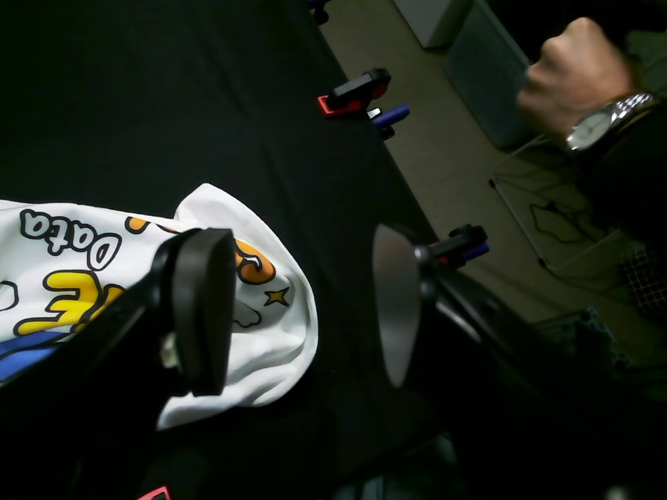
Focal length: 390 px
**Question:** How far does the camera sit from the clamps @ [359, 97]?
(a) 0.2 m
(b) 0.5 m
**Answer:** (b)

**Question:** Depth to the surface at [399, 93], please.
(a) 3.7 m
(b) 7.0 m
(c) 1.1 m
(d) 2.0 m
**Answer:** (d)

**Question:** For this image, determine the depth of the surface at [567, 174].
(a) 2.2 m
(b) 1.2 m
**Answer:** (a)

